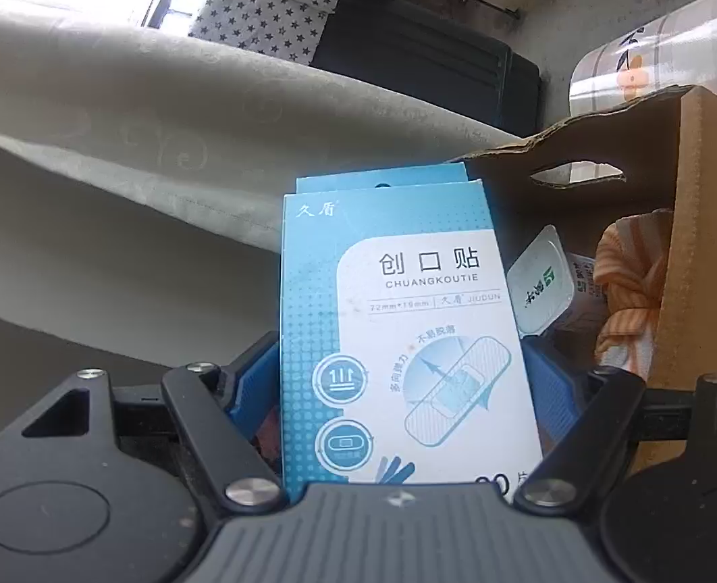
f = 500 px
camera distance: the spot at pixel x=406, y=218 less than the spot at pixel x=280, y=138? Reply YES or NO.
YES
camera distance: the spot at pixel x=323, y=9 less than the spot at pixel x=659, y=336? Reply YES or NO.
NO
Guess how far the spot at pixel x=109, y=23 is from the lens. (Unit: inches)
roughly 24.2 inches
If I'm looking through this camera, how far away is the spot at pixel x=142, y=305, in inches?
roughly 29.4 inches
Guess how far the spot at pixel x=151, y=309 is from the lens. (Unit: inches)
roughly 29.6 inches
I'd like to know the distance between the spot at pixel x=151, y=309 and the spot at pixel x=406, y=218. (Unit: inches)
roughly 27.5 inches
